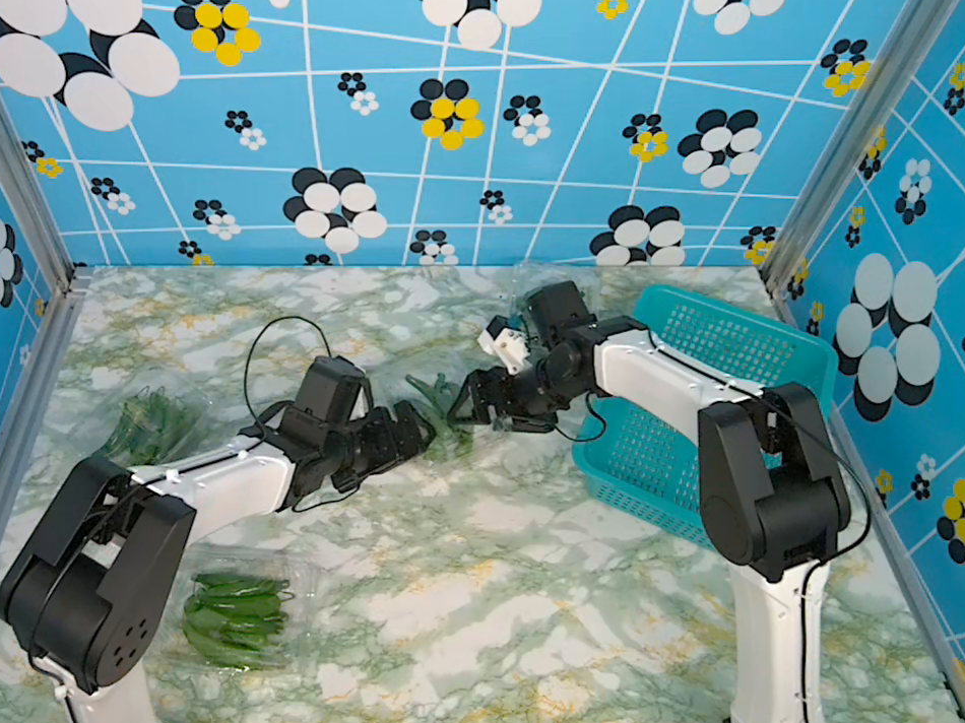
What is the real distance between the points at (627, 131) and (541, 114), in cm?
13.1
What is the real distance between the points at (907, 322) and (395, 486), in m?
0.701
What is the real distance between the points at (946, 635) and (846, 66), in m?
0.722
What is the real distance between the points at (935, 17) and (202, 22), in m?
0.890
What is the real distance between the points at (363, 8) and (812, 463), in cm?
71.5
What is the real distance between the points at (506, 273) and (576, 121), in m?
0.274
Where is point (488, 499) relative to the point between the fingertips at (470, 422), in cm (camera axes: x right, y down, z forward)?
2.0, 9.7, -2.0
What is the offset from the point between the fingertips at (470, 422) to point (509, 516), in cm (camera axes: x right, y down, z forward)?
4.5, 11.7, -3.2
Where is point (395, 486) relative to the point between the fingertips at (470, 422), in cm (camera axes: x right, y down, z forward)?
-10.0, 8.4, -0.5
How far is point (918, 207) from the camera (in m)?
0.953
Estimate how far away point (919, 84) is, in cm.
94.4
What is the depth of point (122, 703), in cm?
57.3
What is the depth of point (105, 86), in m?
1.009
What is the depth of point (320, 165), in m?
1.119
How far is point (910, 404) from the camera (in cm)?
96.9
